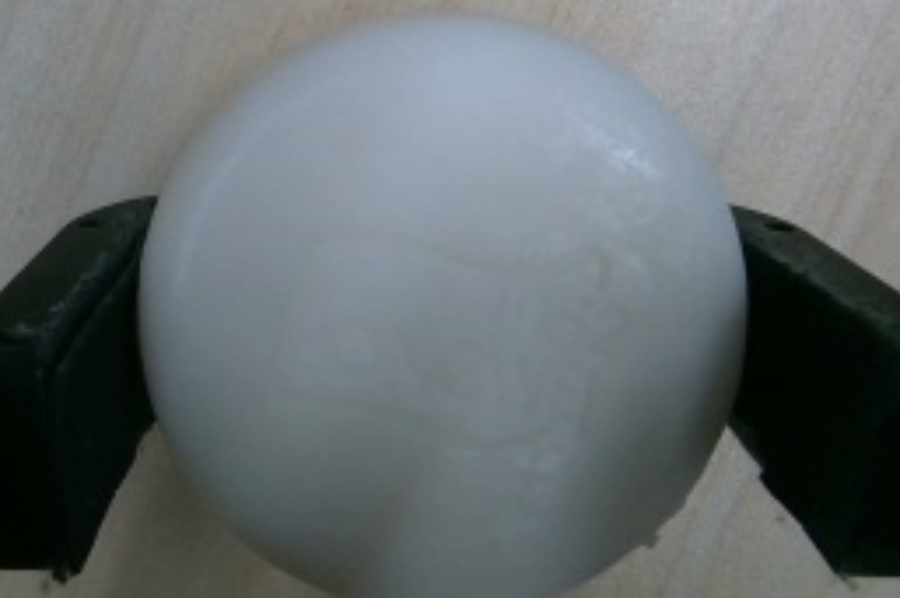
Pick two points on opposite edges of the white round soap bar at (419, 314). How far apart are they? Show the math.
Actual size: about 6.1 cm
Edge pixels: (141, 314), (744, 314)
Apparent size = 744 - 141 = 603 px
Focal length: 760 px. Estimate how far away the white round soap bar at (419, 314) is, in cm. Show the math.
Depth = focal length * actual size / apparent size = 760 * 6.1 / 603 = 7.7 cm
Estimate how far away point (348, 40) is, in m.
0.077
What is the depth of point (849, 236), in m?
0.112
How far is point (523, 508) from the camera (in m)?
0.072
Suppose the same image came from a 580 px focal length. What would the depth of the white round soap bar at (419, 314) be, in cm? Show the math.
Depth = focal length * actual size / apparent size = 580 * 6.1 / 603 = 5.9 cm
